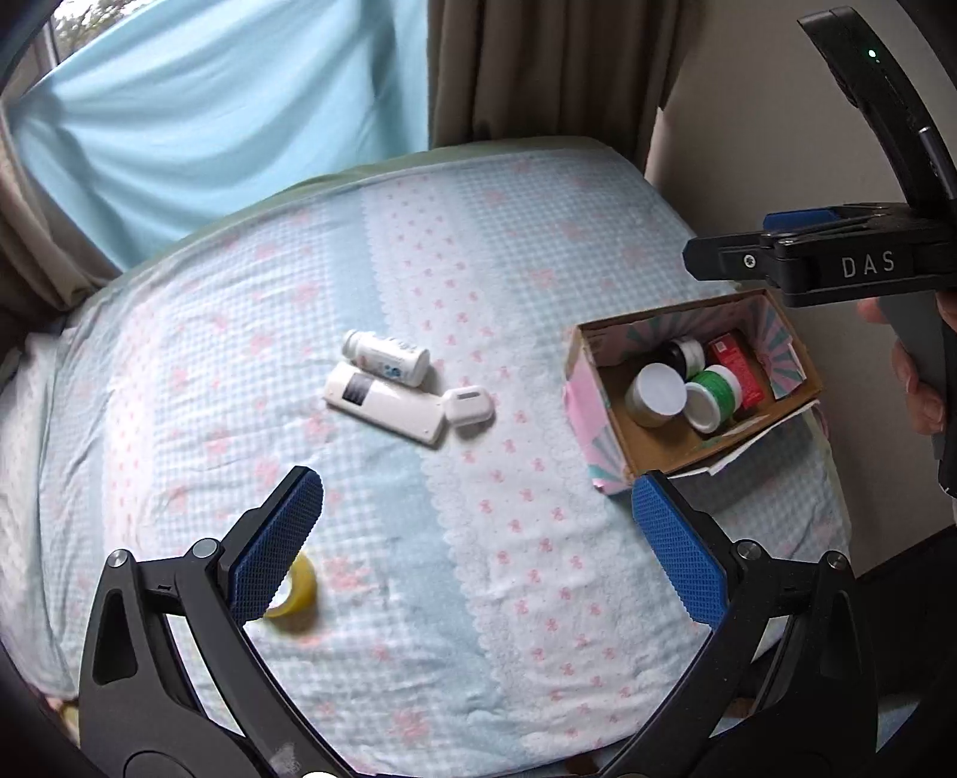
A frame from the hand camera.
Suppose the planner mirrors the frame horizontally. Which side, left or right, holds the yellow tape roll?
right
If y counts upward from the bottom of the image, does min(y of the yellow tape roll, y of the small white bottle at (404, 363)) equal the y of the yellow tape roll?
yes
